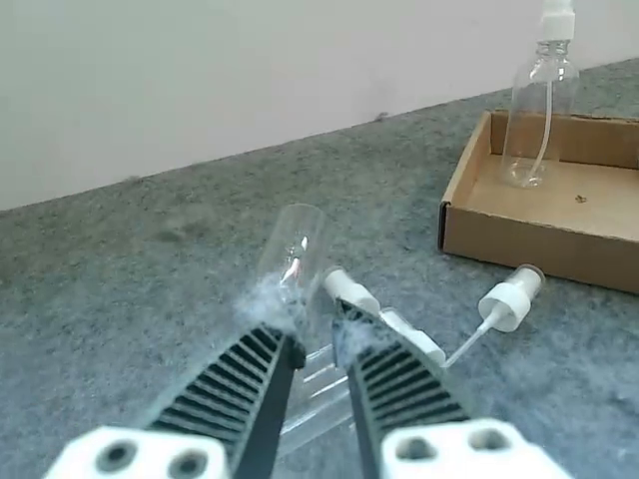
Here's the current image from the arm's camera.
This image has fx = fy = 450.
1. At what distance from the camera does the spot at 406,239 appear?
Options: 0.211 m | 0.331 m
0.331 m
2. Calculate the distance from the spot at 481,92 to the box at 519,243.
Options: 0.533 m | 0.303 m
0.303 m
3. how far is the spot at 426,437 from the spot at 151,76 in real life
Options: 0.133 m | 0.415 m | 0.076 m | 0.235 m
0.415 m
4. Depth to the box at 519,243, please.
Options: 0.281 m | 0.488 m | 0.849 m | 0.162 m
0.281 m
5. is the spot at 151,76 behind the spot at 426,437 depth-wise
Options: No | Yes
Yes
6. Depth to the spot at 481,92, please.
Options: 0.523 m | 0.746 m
0.523 m
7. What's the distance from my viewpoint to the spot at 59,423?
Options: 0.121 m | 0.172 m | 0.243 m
0.243 m
